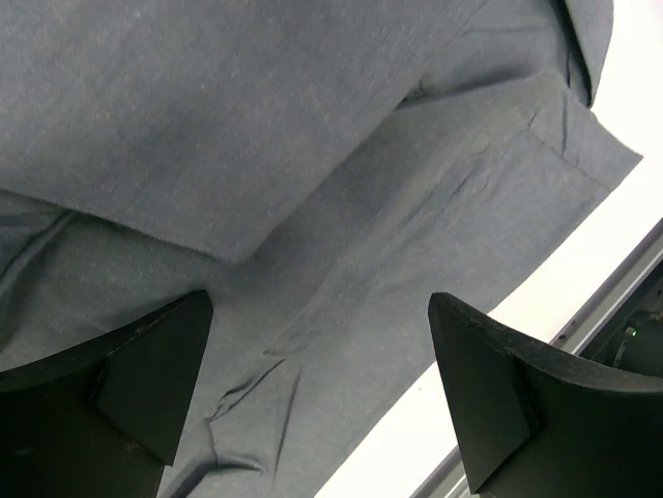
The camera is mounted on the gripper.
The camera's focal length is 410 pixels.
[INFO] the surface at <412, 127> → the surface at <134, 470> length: 0.146 meters
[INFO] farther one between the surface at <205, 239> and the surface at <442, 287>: The surface at <442, 287>
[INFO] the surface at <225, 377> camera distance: 0.169 meters
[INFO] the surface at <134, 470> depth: 0.094 meters
